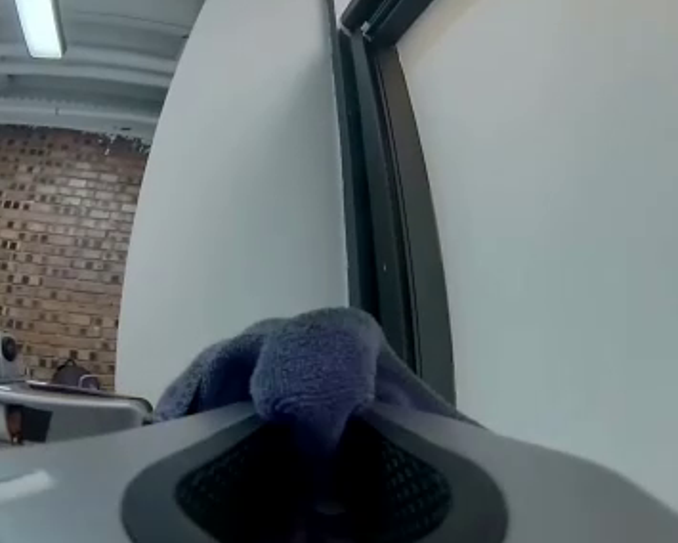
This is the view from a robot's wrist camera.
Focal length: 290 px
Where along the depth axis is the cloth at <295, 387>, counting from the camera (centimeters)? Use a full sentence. Relative to the camera, the cloth at <295, 387> sits at a depth of 8.8cm.
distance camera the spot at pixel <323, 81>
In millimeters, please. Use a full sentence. The spot at pixel <323, 81> has a depth from the camera of 479mm.
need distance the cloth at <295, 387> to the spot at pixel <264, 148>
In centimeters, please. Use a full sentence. A straight line from the cloth at <295, 387> to the spot at pixel <264, 148> would be 37.3cm long.
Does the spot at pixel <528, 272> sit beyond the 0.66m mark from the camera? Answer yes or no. No.
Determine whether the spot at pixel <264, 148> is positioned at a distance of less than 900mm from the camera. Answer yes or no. Yes.
